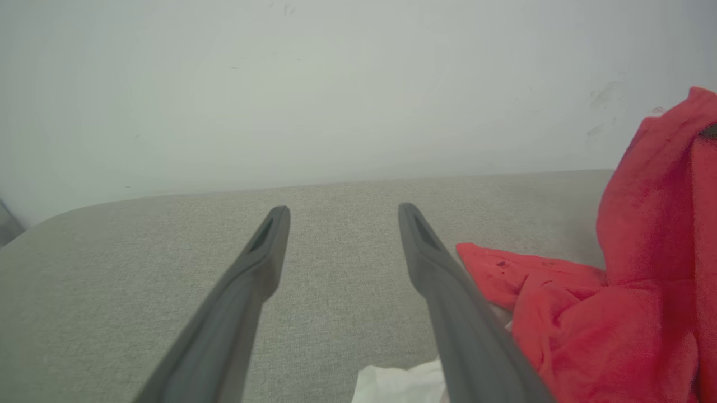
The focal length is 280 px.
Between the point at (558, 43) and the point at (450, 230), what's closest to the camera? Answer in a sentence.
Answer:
Between the point at (558, 43) and the point at (450, 230), the one that comes first in depth is the point at (450, 230).
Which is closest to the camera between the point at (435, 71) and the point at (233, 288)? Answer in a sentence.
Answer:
Of the two, the point at (435, 71) and the point at (233, 288), the one nearest the camera is the point at (233, 288).
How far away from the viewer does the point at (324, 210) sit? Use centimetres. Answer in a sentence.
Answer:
From the lens, the point at (324, 210) is about 37.1 cm away.
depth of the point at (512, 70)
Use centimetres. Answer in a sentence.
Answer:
The depth of the point at (512, 70) is 57.9 cm.
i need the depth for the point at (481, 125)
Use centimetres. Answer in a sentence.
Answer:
The depth of the point at (481, 125) is 63.2 cm.
